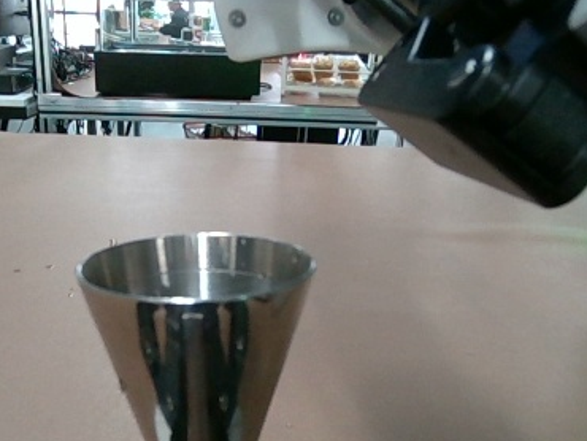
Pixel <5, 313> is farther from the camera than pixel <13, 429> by 13.8 cm.
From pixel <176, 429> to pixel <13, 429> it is 28.6 cm.
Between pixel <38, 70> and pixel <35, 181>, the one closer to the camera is pixel <35, 181>.
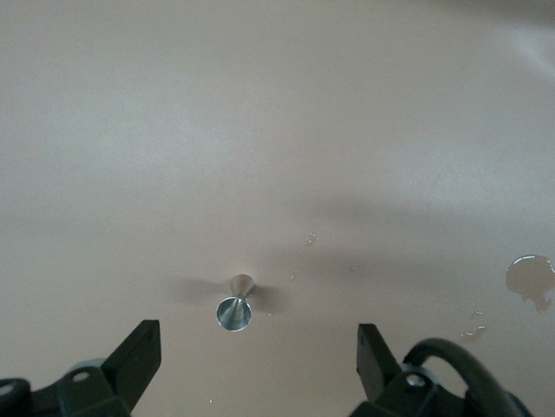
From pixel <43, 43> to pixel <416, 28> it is 58.1 cm.
